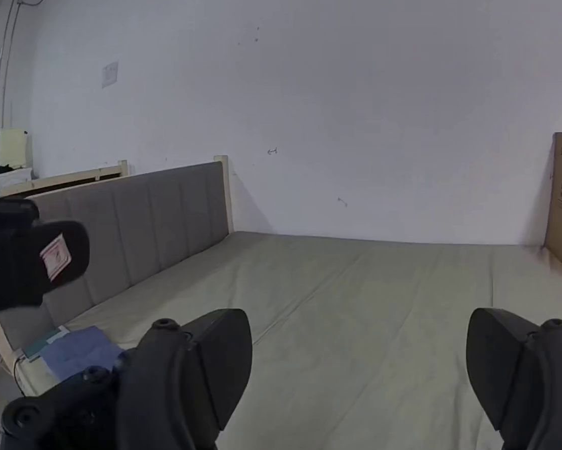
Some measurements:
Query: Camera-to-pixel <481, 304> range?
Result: 0.621 meters.
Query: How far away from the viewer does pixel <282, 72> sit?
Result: 1.185 meters.
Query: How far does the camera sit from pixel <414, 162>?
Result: 1.047 meters.
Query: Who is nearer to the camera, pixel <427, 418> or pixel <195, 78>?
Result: Pixel <427, 418>.
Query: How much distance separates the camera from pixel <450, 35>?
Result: 0.818 meters.
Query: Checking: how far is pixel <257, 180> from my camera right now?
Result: 1.392 meters.
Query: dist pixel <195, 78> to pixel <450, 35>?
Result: 1.280 meters.
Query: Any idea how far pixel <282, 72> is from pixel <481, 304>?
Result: 1.204 meters.
